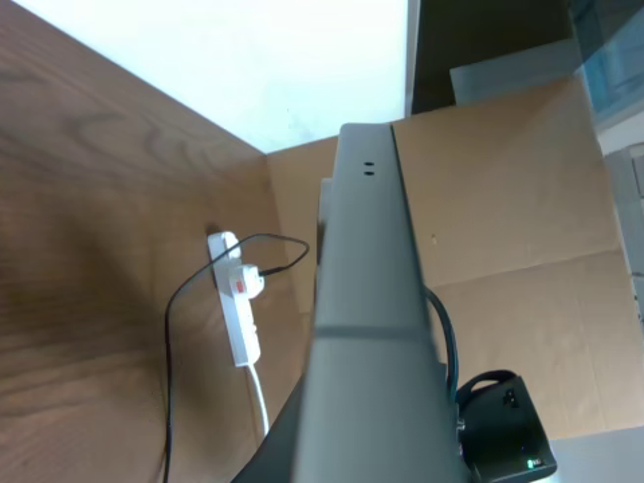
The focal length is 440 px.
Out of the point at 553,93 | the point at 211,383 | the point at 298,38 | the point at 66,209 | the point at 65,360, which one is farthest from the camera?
the point at 553,93

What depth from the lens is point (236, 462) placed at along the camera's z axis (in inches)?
3.32

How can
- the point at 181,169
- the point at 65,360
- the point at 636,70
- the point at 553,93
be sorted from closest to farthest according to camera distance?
the point at 65,360 → the point at 181,169 → the point at 553,93 → the point at 636,70

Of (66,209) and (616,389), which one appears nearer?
(66,209)

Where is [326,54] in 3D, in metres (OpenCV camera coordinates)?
(0.008, -0.255, 0.594)

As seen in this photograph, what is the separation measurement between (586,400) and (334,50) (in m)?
0.964

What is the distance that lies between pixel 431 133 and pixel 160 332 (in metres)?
0.778

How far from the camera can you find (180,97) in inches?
26.54

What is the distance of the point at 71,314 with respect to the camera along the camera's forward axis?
1.258 feet

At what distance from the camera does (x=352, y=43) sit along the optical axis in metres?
0.574

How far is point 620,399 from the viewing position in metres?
0.966

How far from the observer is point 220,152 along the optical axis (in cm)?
81.7

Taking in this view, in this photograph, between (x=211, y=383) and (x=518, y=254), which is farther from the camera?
(x=518, y=254)

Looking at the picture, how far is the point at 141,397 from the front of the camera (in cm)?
44.6

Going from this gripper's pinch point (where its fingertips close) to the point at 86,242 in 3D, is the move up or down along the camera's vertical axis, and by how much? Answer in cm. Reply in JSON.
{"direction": "up", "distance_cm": 3.3}

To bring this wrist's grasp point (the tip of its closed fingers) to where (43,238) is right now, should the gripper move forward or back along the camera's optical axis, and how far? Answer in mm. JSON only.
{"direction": "forward", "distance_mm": 278}

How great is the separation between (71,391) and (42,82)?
10.69 inches

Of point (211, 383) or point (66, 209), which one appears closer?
point (66, 209)

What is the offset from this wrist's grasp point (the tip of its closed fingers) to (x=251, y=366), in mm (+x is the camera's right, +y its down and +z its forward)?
(-117, 166, 609)

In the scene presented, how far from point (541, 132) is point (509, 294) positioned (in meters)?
0.387

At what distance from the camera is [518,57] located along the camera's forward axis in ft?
3.209

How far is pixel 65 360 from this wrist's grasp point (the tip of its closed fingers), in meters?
0.349

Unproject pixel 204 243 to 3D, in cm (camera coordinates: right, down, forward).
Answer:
(-17.4, 0.3, 66.8)

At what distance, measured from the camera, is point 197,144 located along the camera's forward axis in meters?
0.721

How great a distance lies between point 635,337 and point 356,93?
2.785 ft

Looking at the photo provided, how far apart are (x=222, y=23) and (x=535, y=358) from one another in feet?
3.139

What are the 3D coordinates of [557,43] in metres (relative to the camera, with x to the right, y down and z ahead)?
(0.541, -0.455, 0.955)
